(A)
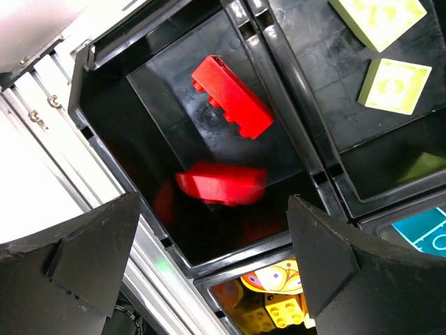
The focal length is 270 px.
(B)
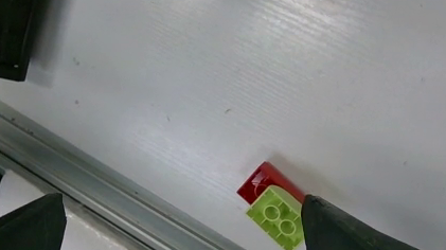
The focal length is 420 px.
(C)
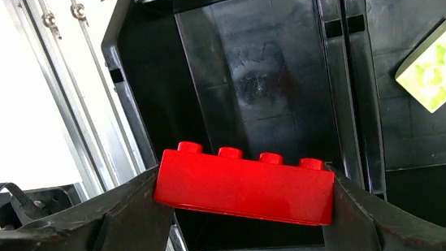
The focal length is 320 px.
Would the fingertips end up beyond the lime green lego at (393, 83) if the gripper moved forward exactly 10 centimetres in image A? Yes.
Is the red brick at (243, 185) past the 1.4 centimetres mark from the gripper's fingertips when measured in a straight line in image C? Yes.
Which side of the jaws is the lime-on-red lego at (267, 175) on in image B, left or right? right
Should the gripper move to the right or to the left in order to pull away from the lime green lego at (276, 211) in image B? left
